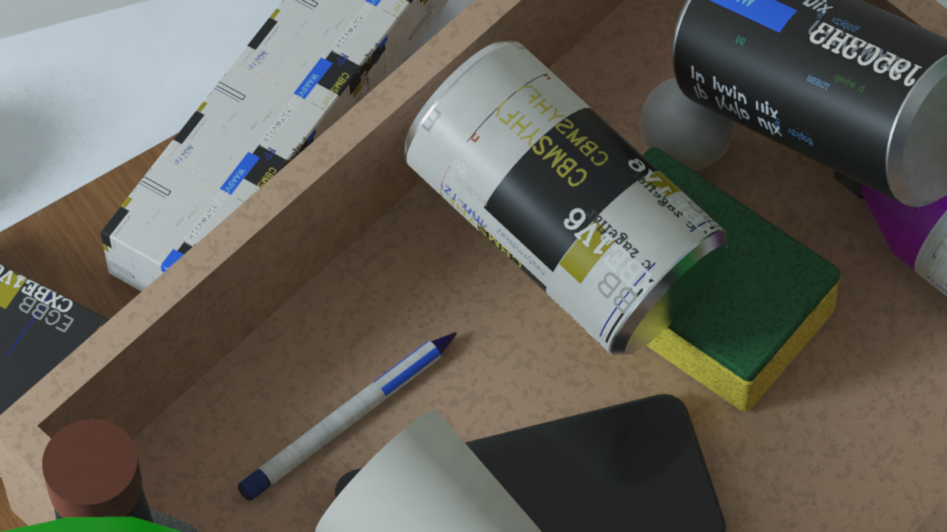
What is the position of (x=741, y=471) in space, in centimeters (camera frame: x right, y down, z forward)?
(10.8, 8.3, 147.7)

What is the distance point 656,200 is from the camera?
1.424 metres

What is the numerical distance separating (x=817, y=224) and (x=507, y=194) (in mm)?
167

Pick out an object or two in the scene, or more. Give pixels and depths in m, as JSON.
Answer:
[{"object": "ball", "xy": [684, 127], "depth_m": 1.514}, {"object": "pen", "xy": [343, 417], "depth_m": 1.481}]

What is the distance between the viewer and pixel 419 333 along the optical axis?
4.952 ft

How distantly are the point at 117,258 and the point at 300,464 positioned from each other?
117mm

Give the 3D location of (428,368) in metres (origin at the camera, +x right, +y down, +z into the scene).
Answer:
(-0.018, 0.042, 1.501)

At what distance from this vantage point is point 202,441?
4.877ft

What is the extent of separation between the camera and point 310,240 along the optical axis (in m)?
1.496

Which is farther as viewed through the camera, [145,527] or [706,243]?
[706,243]

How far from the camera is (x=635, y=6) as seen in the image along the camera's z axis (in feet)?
5.202

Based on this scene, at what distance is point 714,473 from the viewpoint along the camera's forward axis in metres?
1.476

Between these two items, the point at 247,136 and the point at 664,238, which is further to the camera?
the point at 247,136

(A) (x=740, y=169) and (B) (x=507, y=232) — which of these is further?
(A) (x=740, y=169)

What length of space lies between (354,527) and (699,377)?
0.572 ft

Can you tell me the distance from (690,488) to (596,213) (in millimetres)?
125

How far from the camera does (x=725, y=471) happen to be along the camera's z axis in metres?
1.477

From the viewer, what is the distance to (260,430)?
4.884 ft
